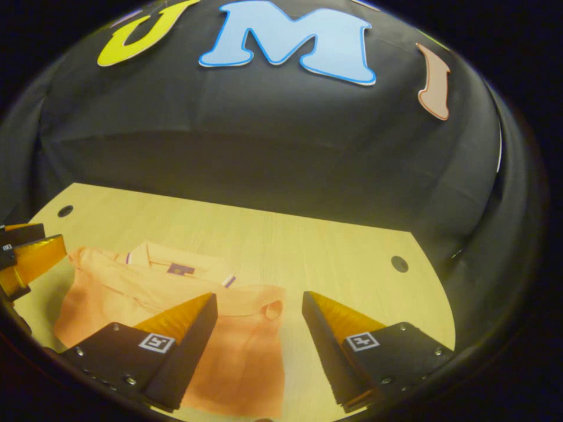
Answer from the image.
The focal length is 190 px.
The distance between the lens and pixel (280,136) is three hundred twenty-five millimetres.
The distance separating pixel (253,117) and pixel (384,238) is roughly four hundred twenty-six millimetres.
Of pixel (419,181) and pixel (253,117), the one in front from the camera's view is pixel (253,117).
